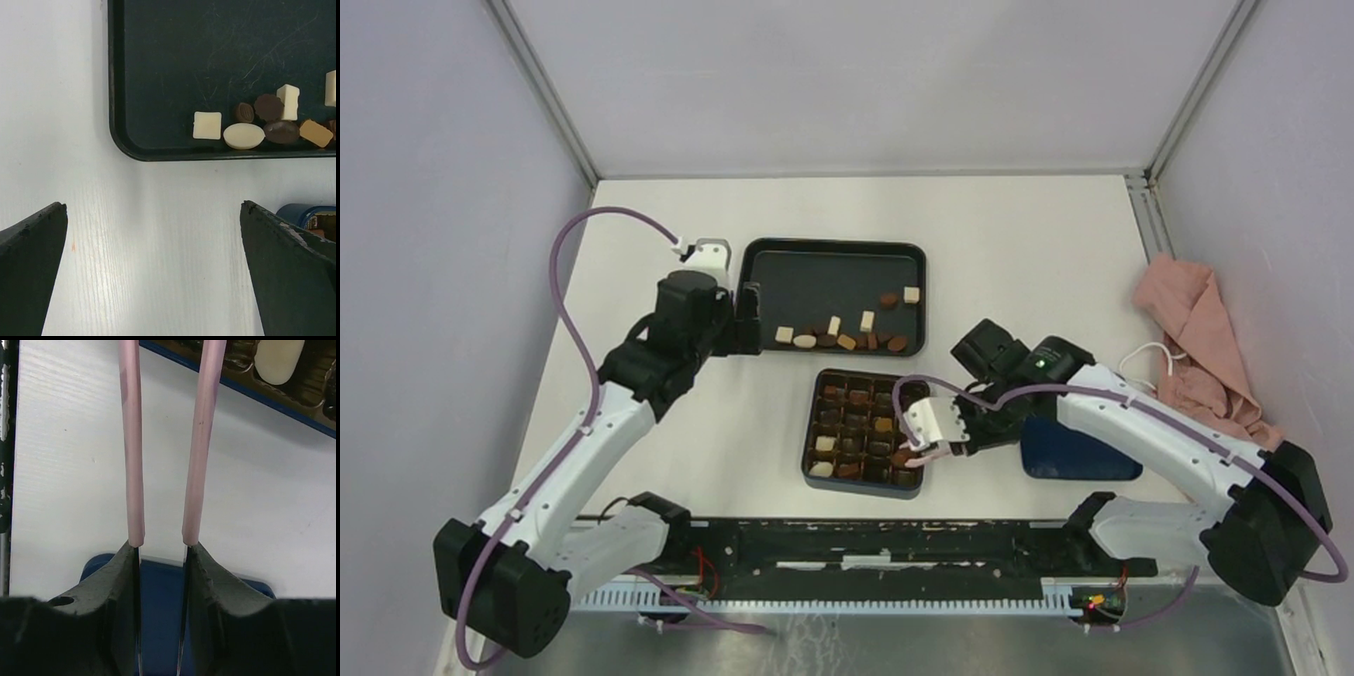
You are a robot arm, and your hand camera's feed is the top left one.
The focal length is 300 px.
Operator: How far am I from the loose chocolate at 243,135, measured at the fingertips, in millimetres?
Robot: 186 millimetres
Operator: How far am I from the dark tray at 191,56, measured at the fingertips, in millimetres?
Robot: 229 millimetres
